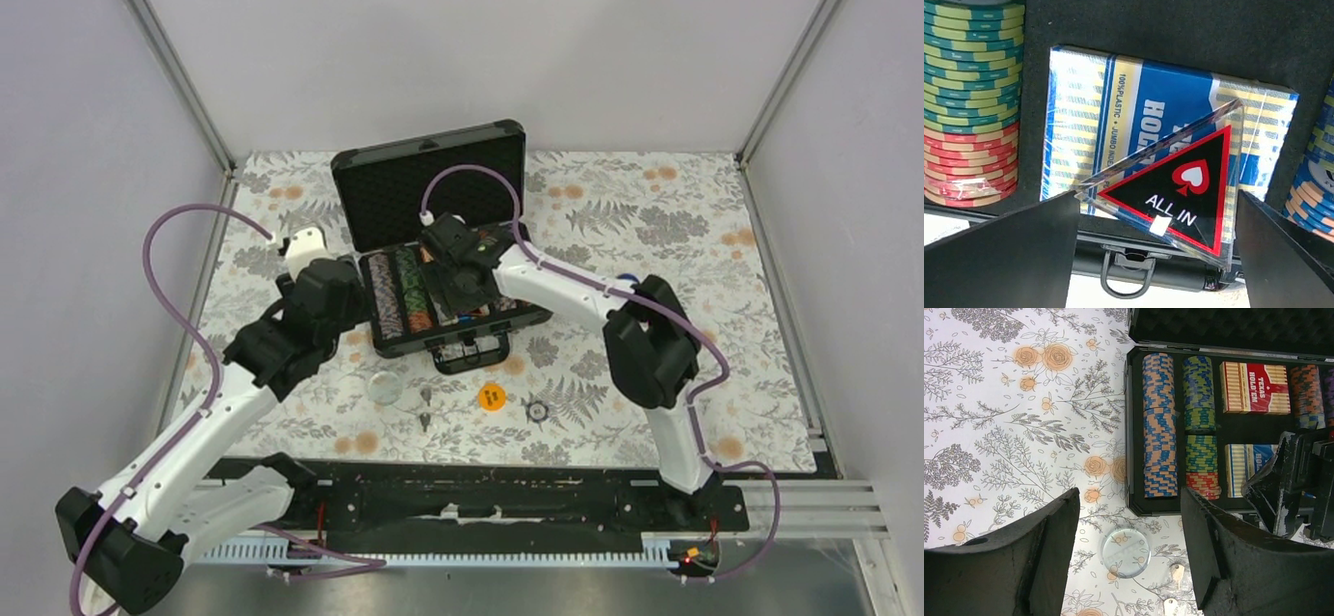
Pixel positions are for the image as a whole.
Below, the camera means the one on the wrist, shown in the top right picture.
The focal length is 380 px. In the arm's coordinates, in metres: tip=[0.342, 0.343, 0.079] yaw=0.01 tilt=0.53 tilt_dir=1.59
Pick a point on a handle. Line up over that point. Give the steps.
Handle: pixel (1127, 276)
Spot straight below the gripper: (1155, 201)
Error right in the picture ≈ -0.018 m
Error up in the picture ≈ -0.072 m
Picture right, in the arm's axes = (cos(yaw), sin(yaw)) = (cos(0.01), sin(0.01)) = (1.000, 0.010)
Picture up, in the arm's axes = (-sin(yaw), cos(yaw)) = (-0.010, 1.000)
Move = error right · picture right + error up · picture up = -0.018 · (1.000, 0.010) + (-0.072) · (-0.010, 1.000) = (-0.017, -0.072) m
Target = tip + move = (0.342, 0.343) + (-0.017, -0.072) = (0.325, 0.271) m
Length of the move = √((-0.017)² + (-0.072)²) = 0.074 m
Already lined up (within 0.02 m)? 0.074 ≥ 0.02, so no
